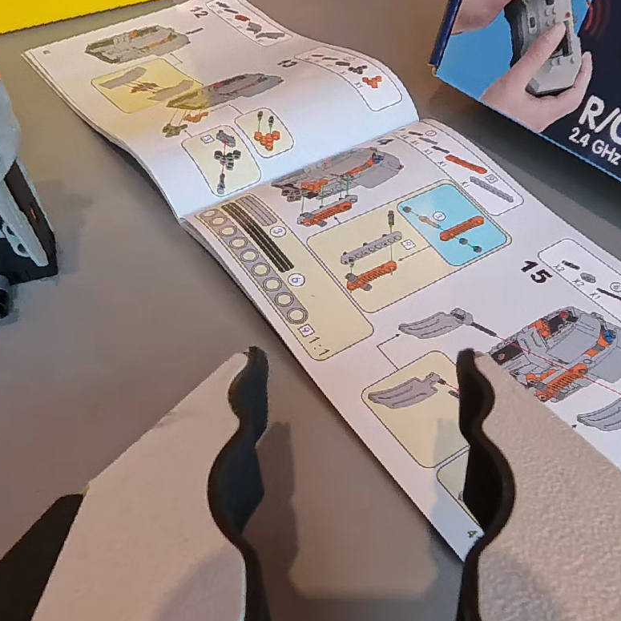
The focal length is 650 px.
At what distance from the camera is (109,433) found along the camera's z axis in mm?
205

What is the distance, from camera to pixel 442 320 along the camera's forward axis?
0.737ft

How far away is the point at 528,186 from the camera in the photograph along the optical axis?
278 millimetres

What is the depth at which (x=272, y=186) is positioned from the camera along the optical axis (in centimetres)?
27.8

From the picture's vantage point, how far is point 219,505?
0.295 feet

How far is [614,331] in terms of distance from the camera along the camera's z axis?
0.706ft
